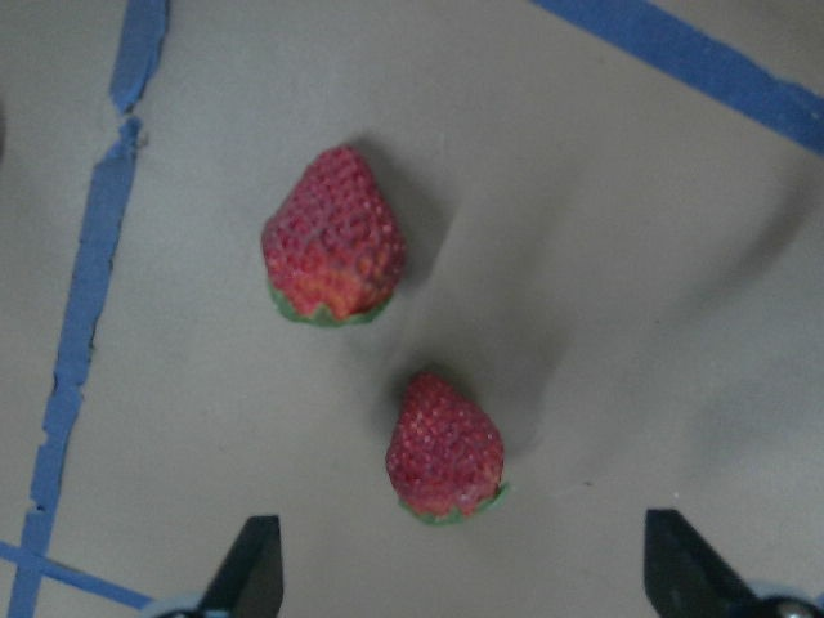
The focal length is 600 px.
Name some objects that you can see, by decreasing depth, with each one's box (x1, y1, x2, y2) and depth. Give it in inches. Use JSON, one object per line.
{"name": "red strawberry", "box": [386, 372, 505, 524], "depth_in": 5.8}
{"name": "red strawberry", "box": [261, 145, 406, 326], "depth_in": 4.7}

